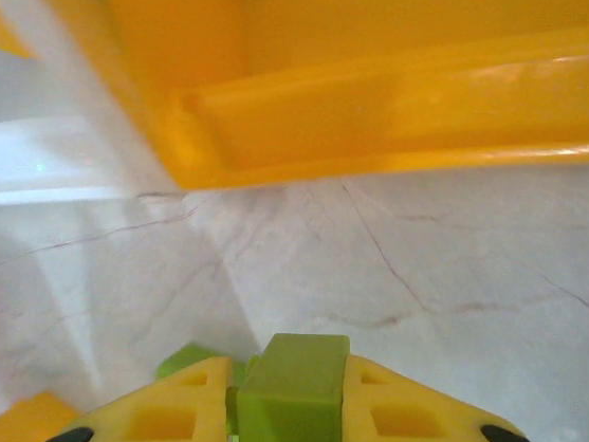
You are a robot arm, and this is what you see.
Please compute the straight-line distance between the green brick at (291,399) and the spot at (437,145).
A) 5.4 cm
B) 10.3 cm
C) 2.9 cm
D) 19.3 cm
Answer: A
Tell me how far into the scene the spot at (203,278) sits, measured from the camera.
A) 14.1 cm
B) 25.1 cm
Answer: A
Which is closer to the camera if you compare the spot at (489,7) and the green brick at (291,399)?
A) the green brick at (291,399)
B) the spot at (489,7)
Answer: A
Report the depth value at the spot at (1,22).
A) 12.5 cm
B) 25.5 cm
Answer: A
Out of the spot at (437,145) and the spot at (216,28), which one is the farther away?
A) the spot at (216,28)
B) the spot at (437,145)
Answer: A
